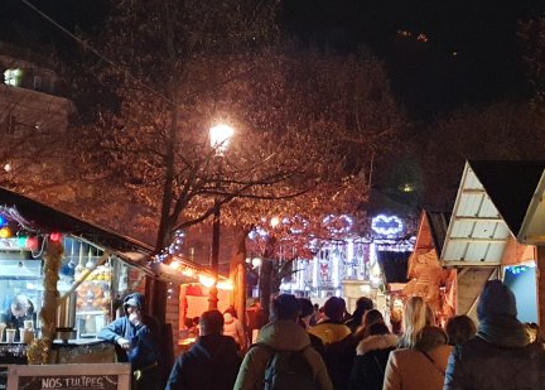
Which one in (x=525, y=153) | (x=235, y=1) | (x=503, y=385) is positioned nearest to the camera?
(x=503, y=385)

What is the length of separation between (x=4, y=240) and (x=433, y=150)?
34070mm

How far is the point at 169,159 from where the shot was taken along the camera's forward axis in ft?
72.1

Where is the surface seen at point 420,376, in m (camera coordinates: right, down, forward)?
(0.91, 1.10, 5.68)

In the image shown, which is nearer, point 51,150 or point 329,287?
point 51,150

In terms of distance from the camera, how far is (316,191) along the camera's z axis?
2767 cm

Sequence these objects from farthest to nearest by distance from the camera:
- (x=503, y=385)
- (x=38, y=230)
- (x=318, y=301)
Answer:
(x=318, y=301) → (x=38, y=230) → (x=503, y=385)

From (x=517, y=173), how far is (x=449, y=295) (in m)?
5.51

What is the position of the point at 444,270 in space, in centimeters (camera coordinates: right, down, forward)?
(353, 154, 1889)

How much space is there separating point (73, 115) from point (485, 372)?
4225cm

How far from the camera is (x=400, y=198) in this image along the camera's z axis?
152ft

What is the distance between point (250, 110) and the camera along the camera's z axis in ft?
84.9

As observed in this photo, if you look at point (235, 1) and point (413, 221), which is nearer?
point (235, 1)

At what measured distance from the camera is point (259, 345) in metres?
6.36

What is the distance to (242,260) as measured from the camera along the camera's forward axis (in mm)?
29923

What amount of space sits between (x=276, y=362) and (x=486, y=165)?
7663 mm

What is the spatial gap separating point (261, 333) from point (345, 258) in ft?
149

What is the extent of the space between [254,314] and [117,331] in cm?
474

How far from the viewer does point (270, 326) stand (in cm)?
638

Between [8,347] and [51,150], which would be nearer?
[8,347]

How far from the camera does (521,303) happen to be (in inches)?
680

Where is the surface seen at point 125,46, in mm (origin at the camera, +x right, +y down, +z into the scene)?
(-3645, -3710, 23016)

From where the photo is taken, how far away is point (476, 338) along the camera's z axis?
4946 mm
